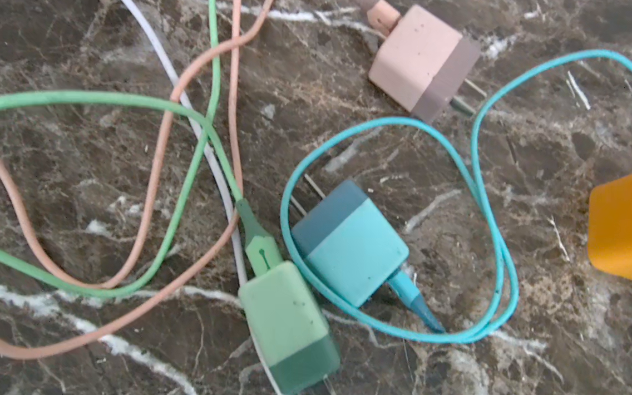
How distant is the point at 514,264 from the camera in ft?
0.63

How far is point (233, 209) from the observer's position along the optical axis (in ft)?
0.63

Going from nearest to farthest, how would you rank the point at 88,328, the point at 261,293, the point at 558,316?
1. the point at 261,293
2. the point at 88,328
3. the point at 558,316

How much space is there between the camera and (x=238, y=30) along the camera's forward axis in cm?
22.2

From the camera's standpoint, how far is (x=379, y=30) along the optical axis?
23.1 cm

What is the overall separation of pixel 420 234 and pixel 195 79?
0.15m

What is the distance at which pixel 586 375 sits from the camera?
0.652ft

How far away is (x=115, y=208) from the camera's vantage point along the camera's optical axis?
0.607 feet

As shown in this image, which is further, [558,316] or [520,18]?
[520,18]

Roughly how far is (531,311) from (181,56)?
234mm

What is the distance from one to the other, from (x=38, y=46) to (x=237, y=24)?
0.11 metres

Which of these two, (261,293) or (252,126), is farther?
(252,126)

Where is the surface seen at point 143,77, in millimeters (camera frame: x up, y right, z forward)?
(60, -94, 207)

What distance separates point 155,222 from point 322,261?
8.7cm

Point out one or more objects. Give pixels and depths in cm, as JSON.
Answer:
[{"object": "green charger", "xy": [289, 324], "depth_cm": 14.2}]

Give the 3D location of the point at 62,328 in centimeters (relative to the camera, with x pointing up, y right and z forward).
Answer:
(-5.7, -11.8, 16.6)

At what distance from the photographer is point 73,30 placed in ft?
0.69

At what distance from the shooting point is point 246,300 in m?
0.15
